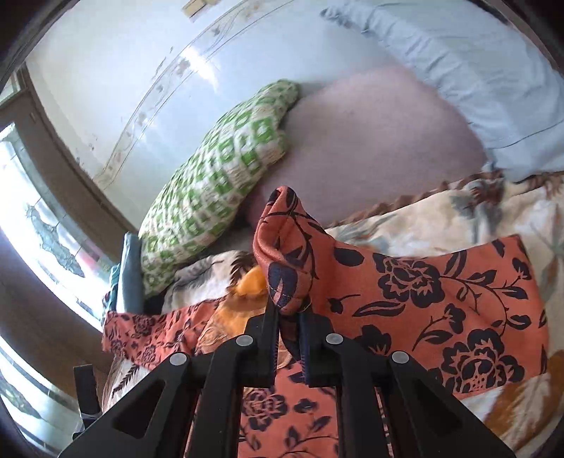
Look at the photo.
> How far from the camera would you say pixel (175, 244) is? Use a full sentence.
From the viewpoint of this photo, pixel (175, 244) is 435 mm away.
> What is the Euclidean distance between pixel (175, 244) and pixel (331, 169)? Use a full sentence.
The real-world distance between pixel (175, 244) and pixel (331, 169) is approximately 359 mm.
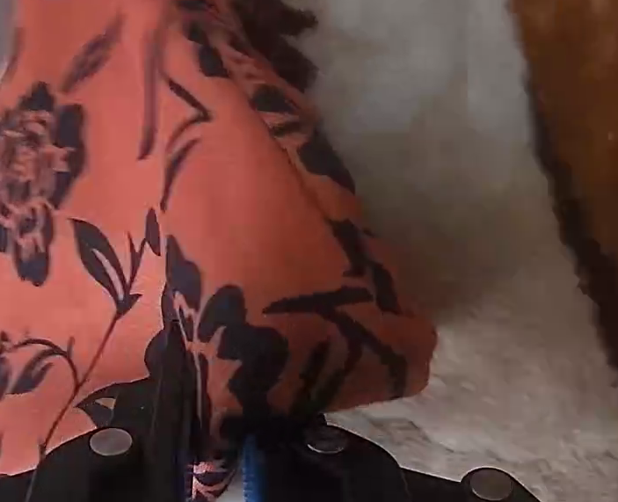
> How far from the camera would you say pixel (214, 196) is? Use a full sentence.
From the viewpoint of this photo, pixel (214, 196) is 108 mm away.
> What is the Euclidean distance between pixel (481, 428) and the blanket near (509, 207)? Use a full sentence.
The real-world distance between pixel (481, 428) and the blanket near (509, 207) is approximately 46 mm.
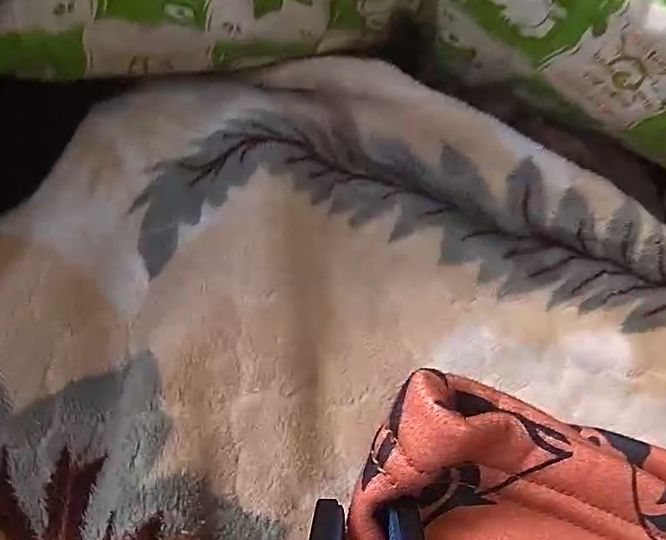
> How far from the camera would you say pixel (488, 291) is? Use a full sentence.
From the viewpoint of this photo, pixel (488, 291) is 182 mm away.
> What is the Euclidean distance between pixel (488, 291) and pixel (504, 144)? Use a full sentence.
The real-world distance between pixel (488, 291) and pixel (504, 144) is approximately 53 mm.
